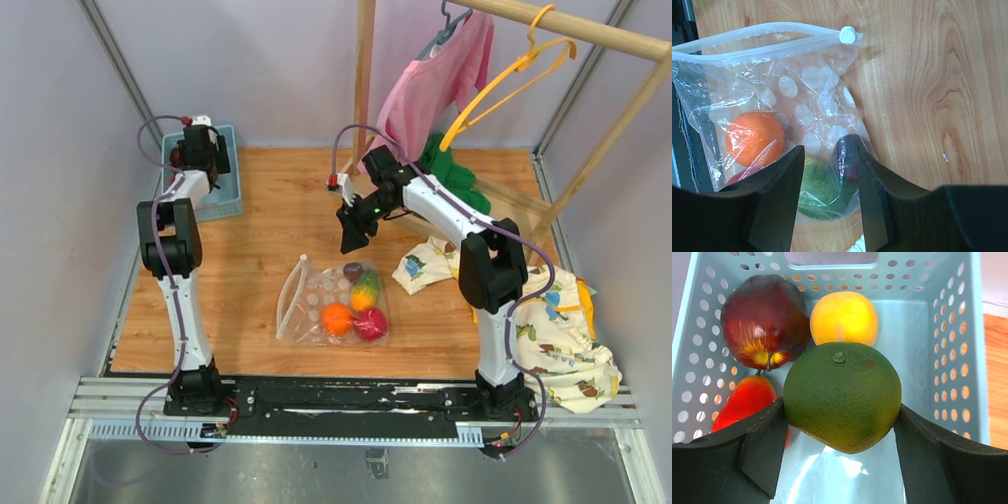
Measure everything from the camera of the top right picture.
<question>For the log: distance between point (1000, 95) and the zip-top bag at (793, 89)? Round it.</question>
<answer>I'd say 24 cm.</answer>
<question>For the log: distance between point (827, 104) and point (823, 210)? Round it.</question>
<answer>I'd say 13 cm.</answer>
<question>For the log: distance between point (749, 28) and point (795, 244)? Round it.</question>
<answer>I'd say 31 cm.</answer>
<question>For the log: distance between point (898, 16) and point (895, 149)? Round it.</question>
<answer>I'd say 15 cm.</answer>
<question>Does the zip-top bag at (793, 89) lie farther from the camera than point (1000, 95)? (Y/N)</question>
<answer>Y</answer>
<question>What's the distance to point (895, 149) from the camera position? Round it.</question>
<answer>Point (895, 149) sits about 24 cm away.</answer>
